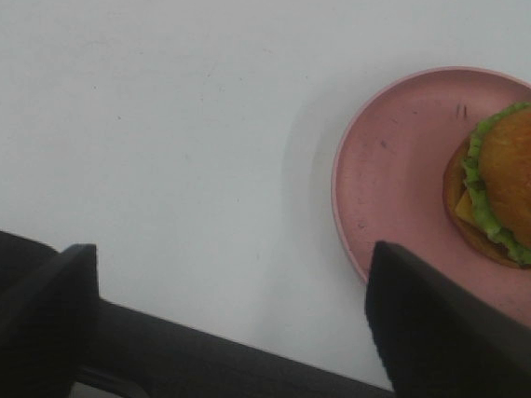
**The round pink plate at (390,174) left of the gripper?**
no

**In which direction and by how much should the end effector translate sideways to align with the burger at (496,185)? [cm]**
15.8 cm right

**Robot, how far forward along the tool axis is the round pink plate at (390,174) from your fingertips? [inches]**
8.4 in

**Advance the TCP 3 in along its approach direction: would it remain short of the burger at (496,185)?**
yes

